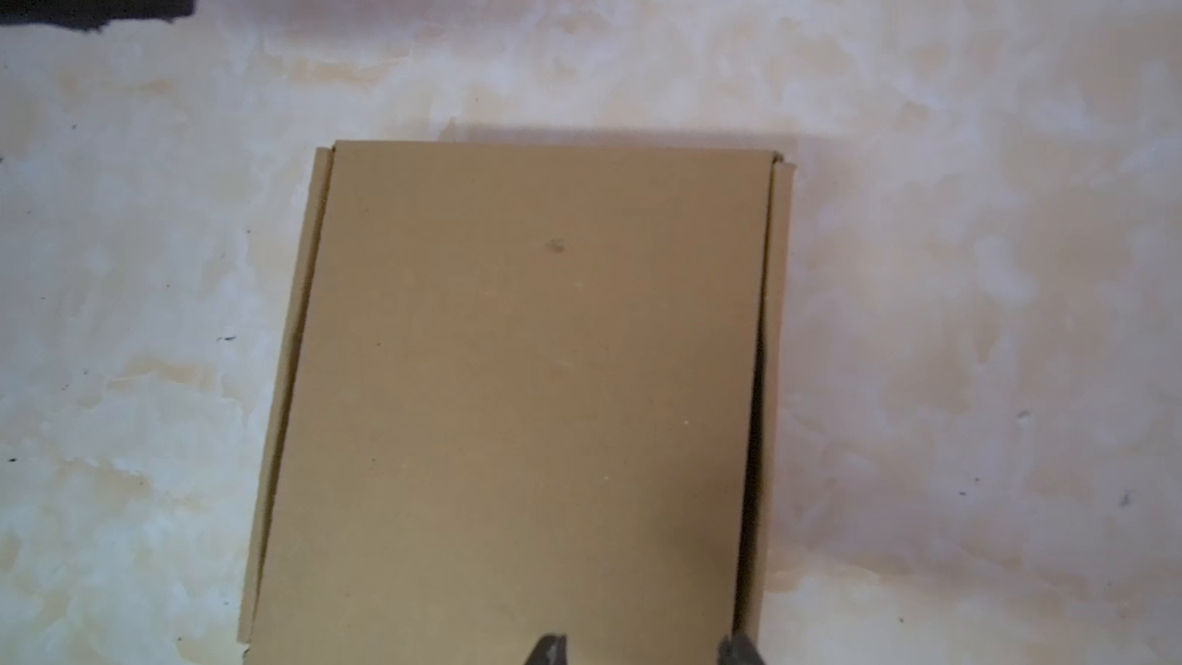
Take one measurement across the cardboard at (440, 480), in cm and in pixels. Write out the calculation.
Real size ≈ 15.4 cm
Edges: (264, 468), (766, 503)
Size in pixels = √((766 − 264)² + (503 − 468)²) = 503 px
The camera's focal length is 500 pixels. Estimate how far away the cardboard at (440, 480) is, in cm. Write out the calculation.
Distance from the camera = focal length × real size / size in pixels = 500 × 15.4 / 503 = 15.3 cm
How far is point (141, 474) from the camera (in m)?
0.226
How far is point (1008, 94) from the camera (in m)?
0.181
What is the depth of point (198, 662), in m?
0.213
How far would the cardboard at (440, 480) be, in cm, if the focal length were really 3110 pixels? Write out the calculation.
Distance from the camera = focal length × real size / size in pixels = 3110 × 15.4 / 503 = 95.2 cm
